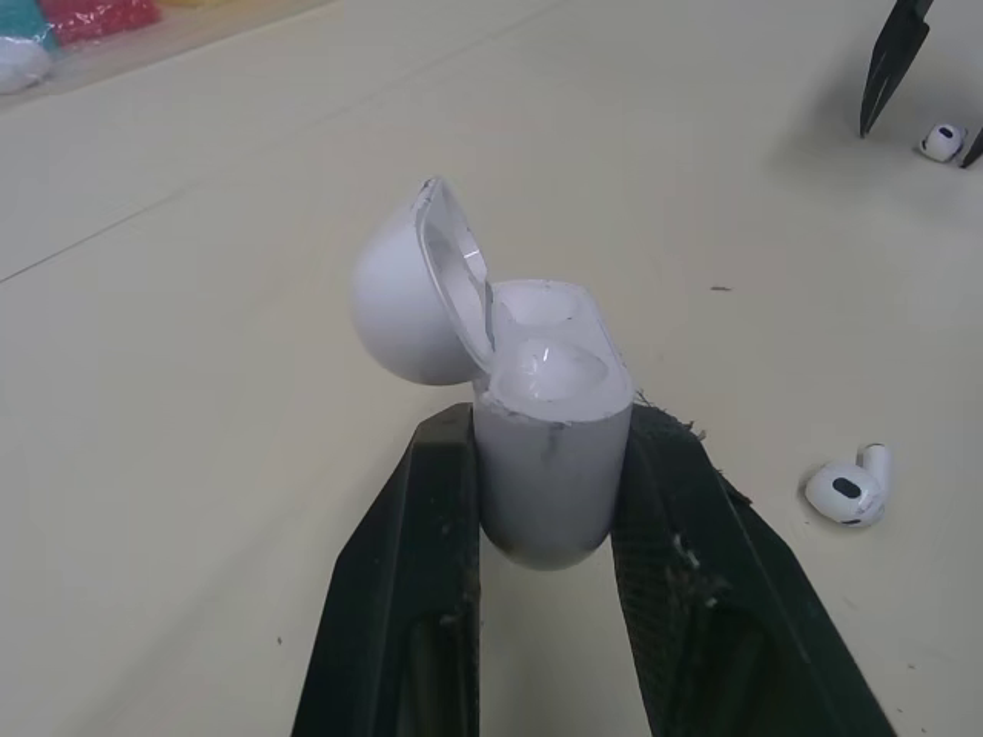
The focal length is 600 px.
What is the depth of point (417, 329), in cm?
7.7
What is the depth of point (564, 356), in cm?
7.9
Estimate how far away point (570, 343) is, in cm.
8.2
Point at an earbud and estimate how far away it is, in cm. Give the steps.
Pixel: (848, 492)
Endpoints: (842, 462), (870, 524)
Size in the image = sqrt((870 - 842)**2 + (524 - 462)**2) = 68 px
True size ~ 1.9 cm
Depth = focal length * true size / size in the image = 600 * 1.9 / 68 = 16.8 cm
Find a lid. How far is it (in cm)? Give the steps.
Pixel: (421, 290)
Endpoints: (418, 193), (424, 383)
Size in the image = sqrt((424 - 418)**2 + (383 - 193)**2) = 190 px
True size ~ 2.6 cm
Depth = focal length * true size / size in the image = 600 * 2.6 / 190 = 8.2 cm
